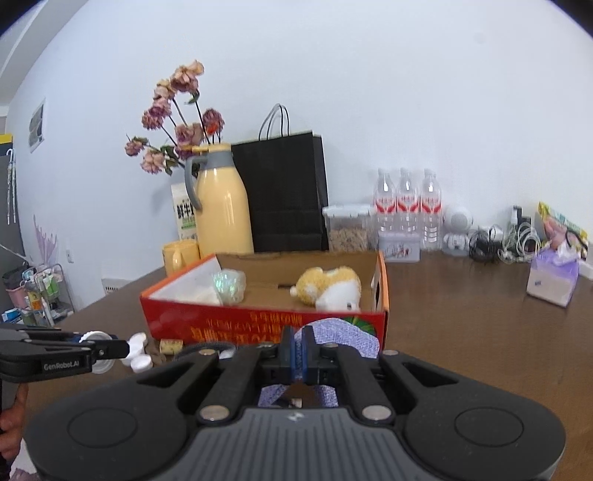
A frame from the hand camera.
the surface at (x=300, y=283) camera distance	43.9cm
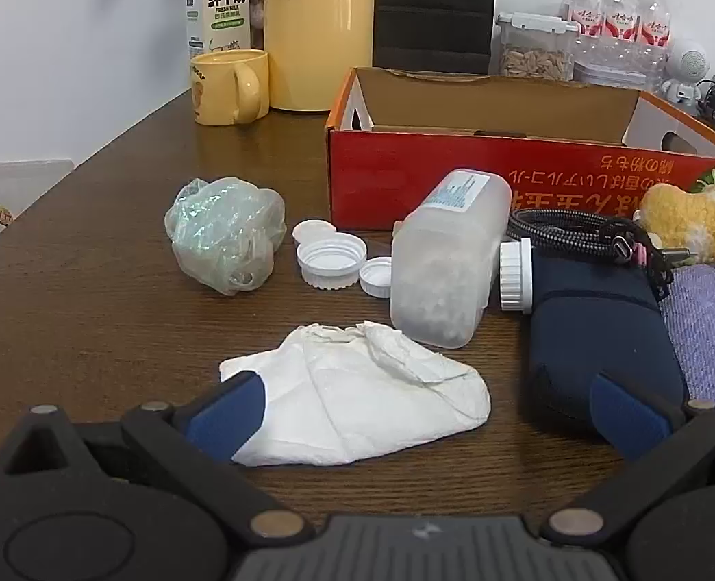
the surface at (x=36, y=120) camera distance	89.9cm
